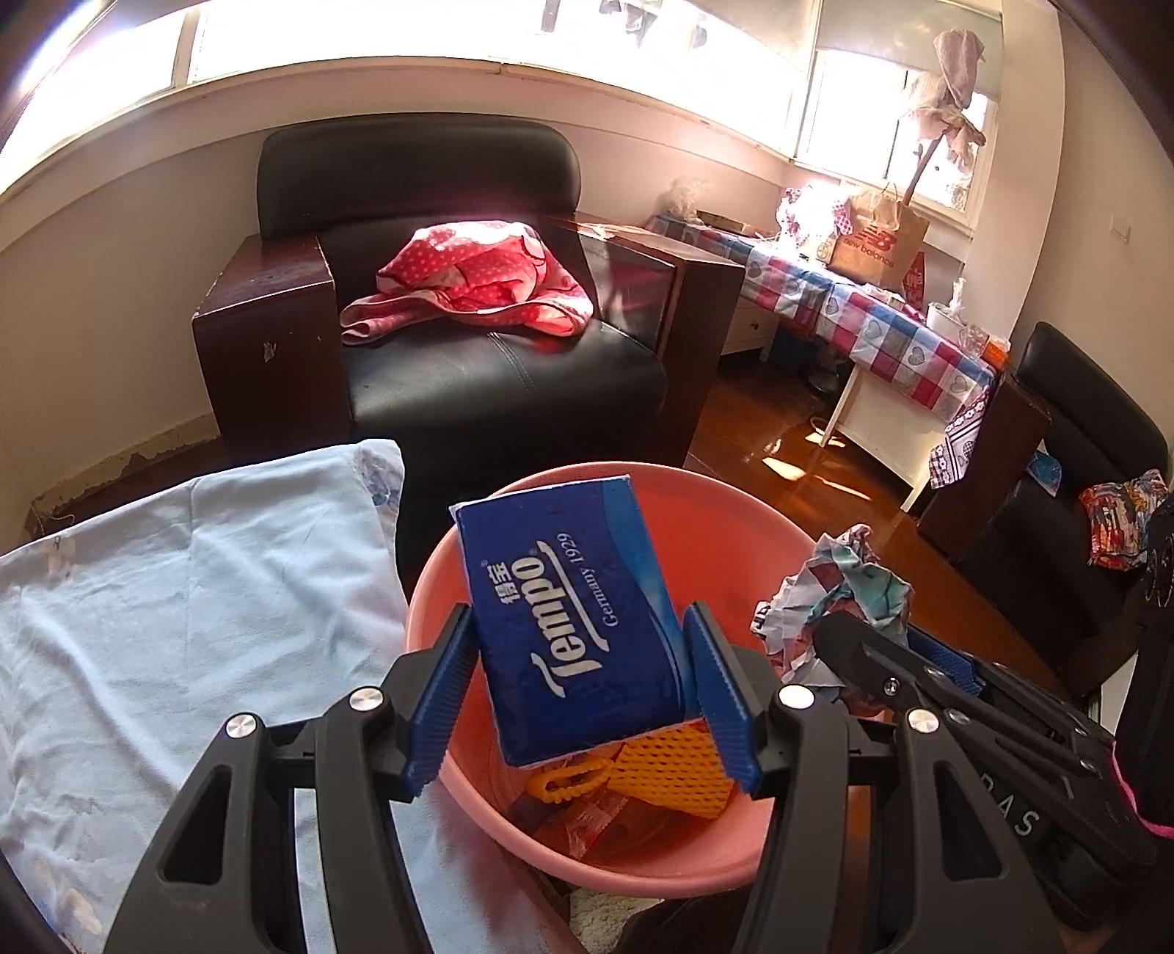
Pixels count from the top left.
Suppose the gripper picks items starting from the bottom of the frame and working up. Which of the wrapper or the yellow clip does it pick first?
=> The yellow clip.
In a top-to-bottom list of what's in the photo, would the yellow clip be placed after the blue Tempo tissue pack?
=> Yes.
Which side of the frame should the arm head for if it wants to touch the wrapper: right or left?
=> Right.
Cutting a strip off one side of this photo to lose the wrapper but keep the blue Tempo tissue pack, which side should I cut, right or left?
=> Right.
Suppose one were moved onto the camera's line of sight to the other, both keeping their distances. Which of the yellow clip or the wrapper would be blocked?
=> The yellow clip.
